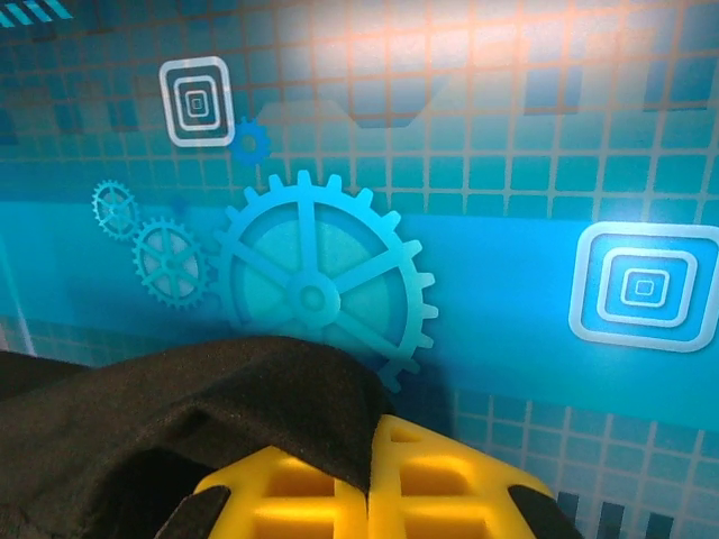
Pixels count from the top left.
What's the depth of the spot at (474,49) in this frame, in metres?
Roughly 0.373 metres.

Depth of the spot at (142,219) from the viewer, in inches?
Roughly 22.1 inches.

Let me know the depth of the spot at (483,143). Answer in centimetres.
Roughly 39.4 centimetres.

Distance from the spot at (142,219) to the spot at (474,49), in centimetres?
Roughly 43.9 centimetres.

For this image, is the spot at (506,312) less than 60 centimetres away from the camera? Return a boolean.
True

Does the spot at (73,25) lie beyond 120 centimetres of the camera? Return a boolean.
False

